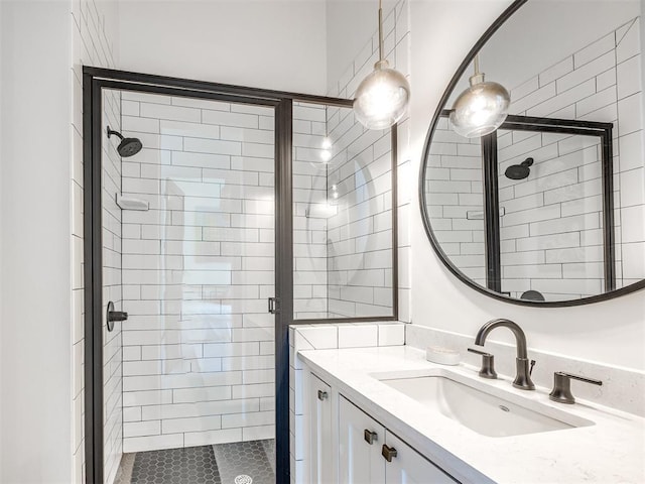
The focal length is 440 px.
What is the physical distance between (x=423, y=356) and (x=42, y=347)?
1.32 metres

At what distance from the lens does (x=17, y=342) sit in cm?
145

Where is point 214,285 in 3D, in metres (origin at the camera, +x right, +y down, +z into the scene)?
(-0.48, 0.19, 1.96)

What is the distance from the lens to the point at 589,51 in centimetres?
110

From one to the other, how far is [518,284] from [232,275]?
3.86 feet

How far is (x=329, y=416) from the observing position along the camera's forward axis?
1.46m

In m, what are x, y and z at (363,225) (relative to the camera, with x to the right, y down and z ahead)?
(0.19, -0.08, 2.07)

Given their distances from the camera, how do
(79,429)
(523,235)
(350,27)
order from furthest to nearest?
(350,27), (79,429), (523,235)

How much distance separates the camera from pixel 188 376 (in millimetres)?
1951

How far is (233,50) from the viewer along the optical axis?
2740 millimetres

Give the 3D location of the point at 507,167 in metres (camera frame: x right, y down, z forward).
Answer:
(0.57, -0.23, 1.37)

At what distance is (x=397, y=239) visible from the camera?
200 centimetres

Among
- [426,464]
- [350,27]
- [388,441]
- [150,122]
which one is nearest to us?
[426,464]

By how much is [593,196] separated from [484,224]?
0.41m

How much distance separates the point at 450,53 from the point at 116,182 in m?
1.44

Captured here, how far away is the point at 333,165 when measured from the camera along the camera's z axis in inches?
81.7

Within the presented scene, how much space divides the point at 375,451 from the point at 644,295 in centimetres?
72

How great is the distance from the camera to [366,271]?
80.7 inches

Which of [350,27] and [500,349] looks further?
[350,27]

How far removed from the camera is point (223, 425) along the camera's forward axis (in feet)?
6.45

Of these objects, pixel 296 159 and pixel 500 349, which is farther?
pixel 296 159

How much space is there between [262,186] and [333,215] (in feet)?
1.15

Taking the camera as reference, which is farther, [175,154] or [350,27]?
[350,27]
